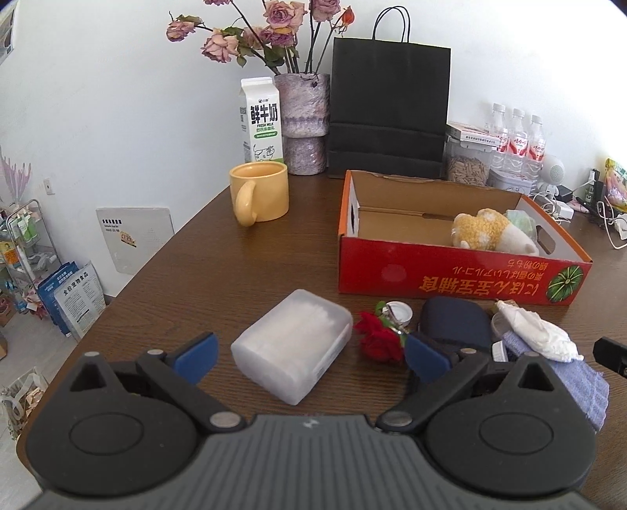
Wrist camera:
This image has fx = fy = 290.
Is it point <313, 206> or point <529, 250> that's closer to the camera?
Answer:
point <529, 250>
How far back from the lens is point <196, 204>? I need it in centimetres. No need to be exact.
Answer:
approximately 89 centimetres
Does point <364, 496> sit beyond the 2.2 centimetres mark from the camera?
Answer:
yes
